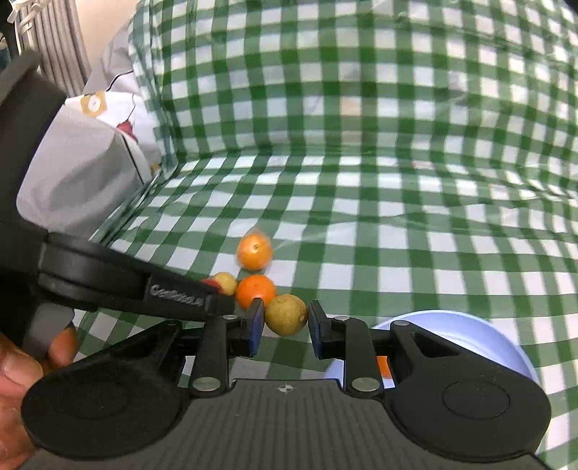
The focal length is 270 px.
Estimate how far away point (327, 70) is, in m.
0.36
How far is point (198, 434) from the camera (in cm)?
4.0
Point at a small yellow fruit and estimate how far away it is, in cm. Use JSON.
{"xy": [286, 315], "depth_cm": 13.0}
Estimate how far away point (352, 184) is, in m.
0.37
